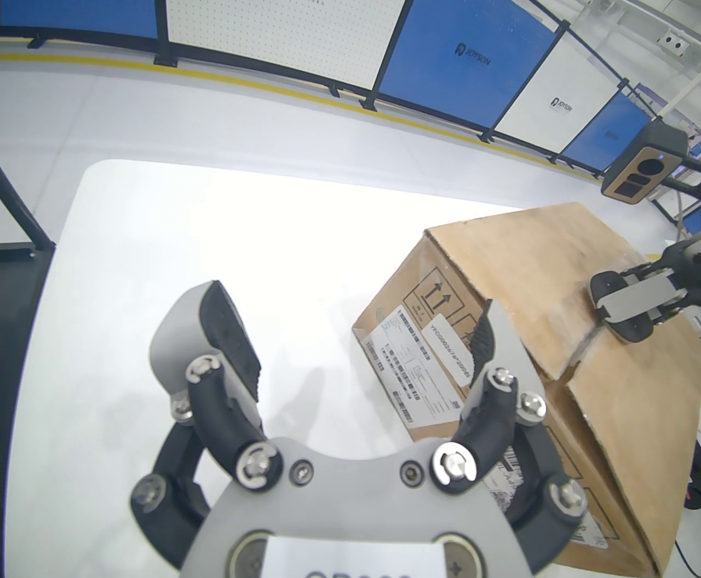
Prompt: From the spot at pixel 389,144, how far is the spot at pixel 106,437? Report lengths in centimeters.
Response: ~224.3 cm

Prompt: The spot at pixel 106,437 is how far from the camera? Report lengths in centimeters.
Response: ~18.2 cm

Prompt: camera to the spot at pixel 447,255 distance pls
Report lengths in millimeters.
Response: ~171 mm

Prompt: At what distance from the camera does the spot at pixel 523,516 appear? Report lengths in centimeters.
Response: ~6.2 cm

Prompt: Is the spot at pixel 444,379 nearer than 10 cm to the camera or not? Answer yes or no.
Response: no

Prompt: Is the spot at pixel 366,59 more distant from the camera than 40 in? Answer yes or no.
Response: yes

